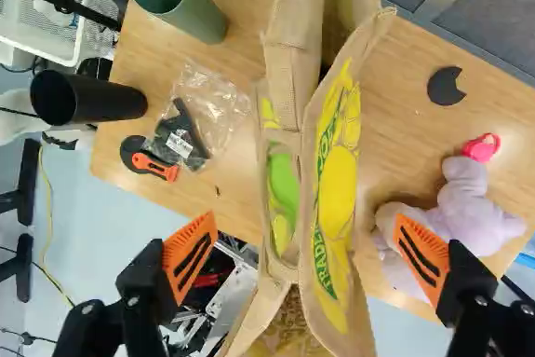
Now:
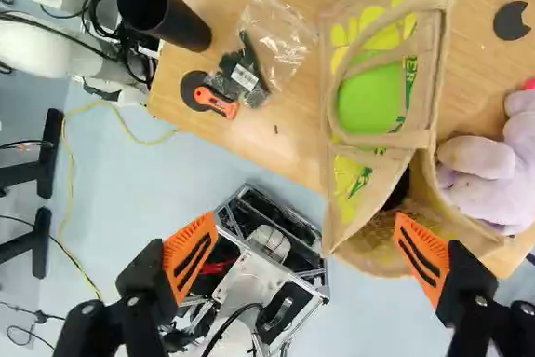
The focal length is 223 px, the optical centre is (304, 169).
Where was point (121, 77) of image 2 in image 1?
[79, 126]
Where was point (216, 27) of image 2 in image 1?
[151, 94]
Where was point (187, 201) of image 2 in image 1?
[164, 228]
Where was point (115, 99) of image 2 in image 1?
[72, 148]
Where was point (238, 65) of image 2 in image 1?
[172, 134]
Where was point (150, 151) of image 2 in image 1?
hidden
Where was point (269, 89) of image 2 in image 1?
[207, 154]
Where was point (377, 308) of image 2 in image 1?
hidden
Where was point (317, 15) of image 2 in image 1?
[249, 83]
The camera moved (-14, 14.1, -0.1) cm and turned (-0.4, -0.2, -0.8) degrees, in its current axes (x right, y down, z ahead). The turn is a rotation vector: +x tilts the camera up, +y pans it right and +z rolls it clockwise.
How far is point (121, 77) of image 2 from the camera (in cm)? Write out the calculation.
Same point in image 1: (79, 126)
Lens distortion: too large to triangulate
Estimated depth ≈ 70.6 cm
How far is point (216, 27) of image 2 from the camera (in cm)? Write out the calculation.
Same point in image 1: (151, 94)
Lens distortion: small
With the camera's turn undone = (151, 94) rotated by (0.4, 0.2, 0.8) degrees = (153, 90)
Parallax in x = 153 − 216 = -63 px
Pixels from centre = 153 − 304 = -151 px
Depth = (focal length × move right − pixels from centre × move ahead) ÷ parallax = (223 × (-14) − (-151) × (-0.1)) ÷ (-63) = (-3122 − 15.1) ÷ (-63) = -3137.1 ÷ (-63) = 49.8 cm
